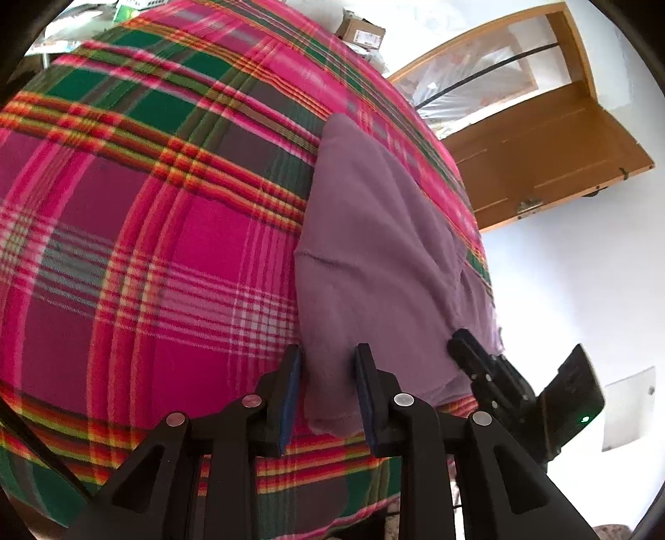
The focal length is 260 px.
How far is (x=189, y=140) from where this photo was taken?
0.372 feet

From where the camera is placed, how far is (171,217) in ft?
0.331

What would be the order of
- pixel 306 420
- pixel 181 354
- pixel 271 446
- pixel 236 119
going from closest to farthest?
pixel 271 446, pixel 181 354, pixel 306 420, pixel 236 119

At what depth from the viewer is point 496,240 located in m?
1.437

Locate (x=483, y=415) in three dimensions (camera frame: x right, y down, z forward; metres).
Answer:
(0.050, 0.043, 0.065)

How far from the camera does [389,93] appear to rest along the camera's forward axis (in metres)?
0.431

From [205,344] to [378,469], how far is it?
0.475ft

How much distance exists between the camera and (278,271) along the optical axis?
0.452 ft

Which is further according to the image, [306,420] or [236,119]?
[236,119]

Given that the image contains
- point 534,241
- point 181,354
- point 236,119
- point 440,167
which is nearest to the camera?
point 181,354

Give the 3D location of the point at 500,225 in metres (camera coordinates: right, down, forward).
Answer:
(0.969, -0.342, 1.211)

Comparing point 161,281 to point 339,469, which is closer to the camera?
point 161,281

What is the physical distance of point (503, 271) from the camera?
1.380 m

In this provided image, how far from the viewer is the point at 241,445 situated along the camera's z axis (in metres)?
0.057

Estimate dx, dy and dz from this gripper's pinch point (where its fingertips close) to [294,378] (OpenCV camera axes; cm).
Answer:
(-1.4, 0.1, -3.6)

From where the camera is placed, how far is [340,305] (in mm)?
129

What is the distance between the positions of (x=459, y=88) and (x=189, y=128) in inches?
82.99

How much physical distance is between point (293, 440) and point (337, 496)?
0.055 meters

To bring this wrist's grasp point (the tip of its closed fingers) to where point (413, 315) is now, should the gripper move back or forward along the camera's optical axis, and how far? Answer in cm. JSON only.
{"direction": "forward", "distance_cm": 3.7}

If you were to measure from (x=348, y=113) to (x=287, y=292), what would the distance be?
24.0cm

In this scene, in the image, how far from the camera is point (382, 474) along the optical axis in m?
0.147

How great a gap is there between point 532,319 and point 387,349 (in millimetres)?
1577

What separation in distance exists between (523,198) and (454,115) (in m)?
1.007

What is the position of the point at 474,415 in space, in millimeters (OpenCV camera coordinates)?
(46, 42, 66)

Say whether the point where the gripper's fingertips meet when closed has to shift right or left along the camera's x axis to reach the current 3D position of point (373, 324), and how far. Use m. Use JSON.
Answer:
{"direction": "right", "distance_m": 0.023}

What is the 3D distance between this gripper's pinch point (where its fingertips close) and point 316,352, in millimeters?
18

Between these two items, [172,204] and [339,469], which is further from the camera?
[339,469]
